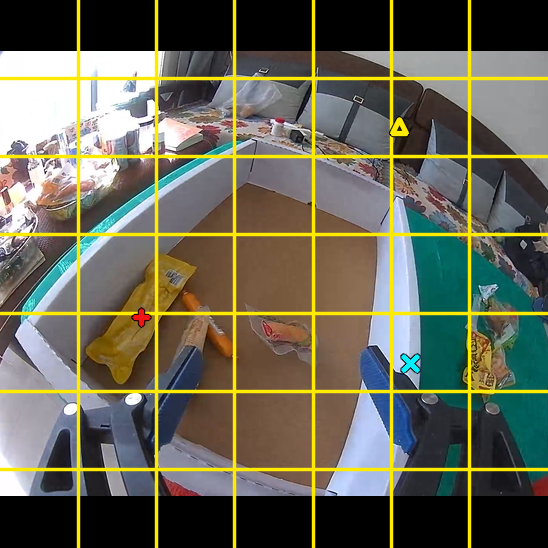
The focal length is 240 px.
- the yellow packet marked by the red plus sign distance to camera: 0.230 m
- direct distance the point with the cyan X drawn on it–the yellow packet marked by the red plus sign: 0.271 m
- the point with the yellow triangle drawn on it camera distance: 1.105 m
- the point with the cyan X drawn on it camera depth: 0.179 m
